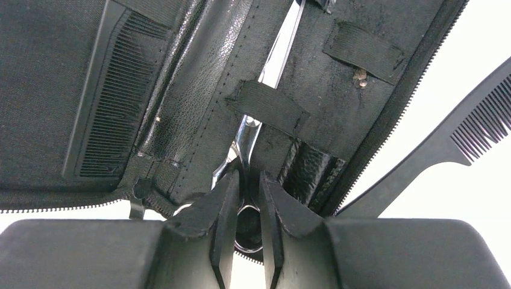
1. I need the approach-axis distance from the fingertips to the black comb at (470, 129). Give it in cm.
About 2.1 cm.
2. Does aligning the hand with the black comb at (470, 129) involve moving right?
Yes.
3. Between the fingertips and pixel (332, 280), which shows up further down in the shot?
Pixel (332, 280).
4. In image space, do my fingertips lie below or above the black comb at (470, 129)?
Below.
